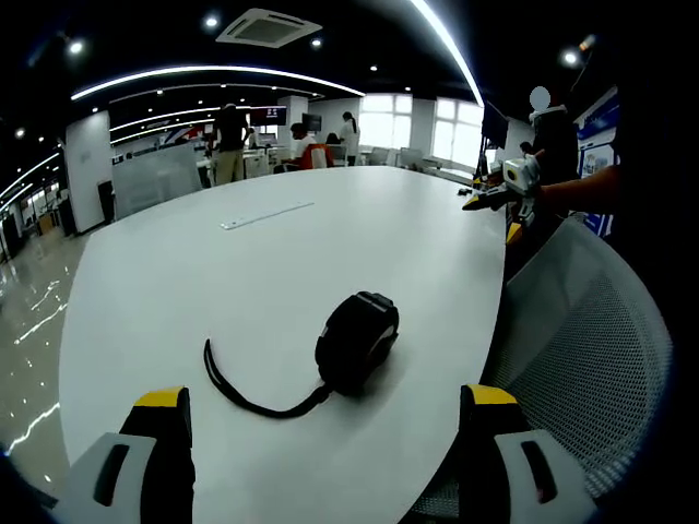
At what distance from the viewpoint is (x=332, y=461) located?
148 mm

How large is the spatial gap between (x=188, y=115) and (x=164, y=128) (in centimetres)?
82.0

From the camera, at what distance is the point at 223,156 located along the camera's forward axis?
8.180ft

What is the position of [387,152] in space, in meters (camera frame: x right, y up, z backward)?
(1.164, 2.849, -4.729)

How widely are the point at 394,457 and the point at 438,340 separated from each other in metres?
0.161

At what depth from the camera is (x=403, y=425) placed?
17.8 centimetres

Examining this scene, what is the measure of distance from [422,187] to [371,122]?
226.02 inches

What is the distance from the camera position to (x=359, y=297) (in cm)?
19.9

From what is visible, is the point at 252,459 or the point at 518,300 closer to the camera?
the point at 252,459

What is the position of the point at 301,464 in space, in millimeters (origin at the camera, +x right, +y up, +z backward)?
(-29, -157, -144)

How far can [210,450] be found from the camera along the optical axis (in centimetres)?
13.9

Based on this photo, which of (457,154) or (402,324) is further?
(457,154)

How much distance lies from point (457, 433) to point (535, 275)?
311 millimetres

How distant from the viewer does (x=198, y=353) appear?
228 mm

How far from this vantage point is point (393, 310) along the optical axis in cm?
20.0

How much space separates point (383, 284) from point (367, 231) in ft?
0.688

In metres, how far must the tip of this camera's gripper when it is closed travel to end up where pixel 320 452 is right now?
0.101

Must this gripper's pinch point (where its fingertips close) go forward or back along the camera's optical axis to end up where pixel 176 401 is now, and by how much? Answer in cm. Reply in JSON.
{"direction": "back", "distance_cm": 4.5}

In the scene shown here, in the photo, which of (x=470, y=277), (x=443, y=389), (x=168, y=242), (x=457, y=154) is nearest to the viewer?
(x=443, y=389)

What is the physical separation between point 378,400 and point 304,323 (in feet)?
0.435

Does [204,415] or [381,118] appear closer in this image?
[204,415]

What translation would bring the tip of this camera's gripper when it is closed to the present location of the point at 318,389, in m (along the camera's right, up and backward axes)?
(-0.021, -0.052, -0.091)

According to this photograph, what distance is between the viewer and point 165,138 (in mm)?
4407

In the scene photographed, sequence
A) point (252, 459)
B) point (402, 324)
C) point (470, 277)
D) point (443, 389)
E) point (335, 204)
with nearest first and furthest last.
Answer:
point (252, 459) → point (443, 389) → point (402, 324) → point (470, 277) → point (335, 204)

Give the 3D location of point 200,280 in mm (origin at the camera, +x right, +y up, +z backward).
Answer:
(-231, -8, -346)

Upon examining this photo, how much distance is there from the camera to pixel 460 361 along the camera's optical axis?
23.7 centimetres

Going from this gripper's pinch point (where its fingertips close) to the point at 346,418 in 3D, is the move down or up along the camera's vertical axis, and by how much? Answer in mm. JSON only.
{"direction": "down", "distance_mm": 73}
